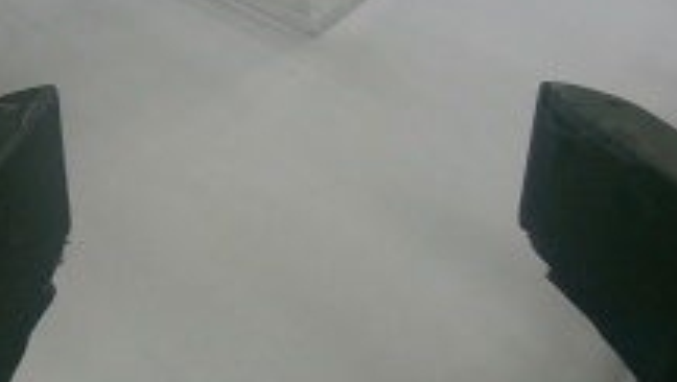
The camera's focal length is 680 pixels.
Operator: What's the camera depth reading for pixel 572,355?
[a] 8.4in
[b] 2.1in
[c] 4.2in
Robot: a
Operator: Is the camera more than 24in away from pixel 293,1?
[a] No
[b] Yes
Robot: a
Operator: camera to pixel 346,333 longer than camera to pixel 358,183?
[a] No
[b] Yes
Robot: a
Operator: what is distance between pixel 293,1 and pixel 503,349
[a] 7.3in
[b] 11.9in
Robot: a
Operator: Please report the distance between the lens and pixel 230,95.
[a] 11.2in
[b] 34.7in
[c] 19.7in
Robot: a
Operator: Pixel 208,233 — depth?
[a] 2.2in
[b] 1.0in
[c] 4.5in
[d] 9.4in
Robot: d
